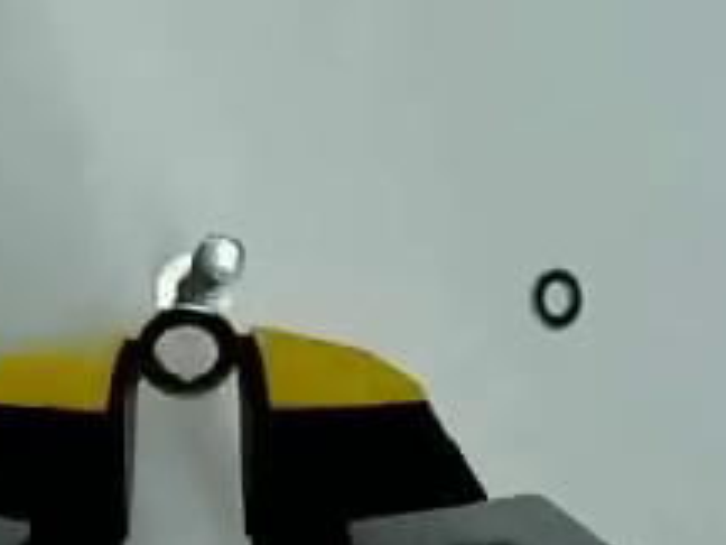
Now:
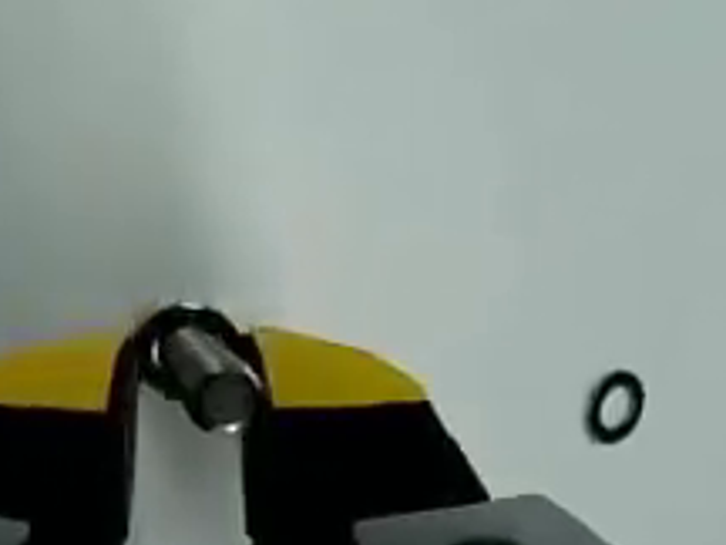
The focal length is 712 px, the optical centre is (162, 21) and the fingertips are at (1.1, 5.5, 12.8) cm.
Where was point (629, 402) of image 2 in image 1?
[568, 295]
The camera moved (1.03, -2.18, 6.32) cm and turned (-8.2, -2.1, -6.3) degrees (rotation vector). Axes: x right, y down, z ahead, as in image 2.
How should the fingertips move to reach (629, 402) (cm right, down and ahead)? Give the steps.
Same point in image 1: (568, 295)
Lens distortion: too large to triangulate
Depth ≈ 13.4 cm
Right of the camera ≈ 12.0 cm
Down from the camera ≈ 9.8 cm
From the fingertips = (right, down, depth) − fingertips = (12.0, 9.8, 13.4) − (1.1, 5.5, 12.8) = (10.9, 4.3, 0.6) cm
Between the fingers? no
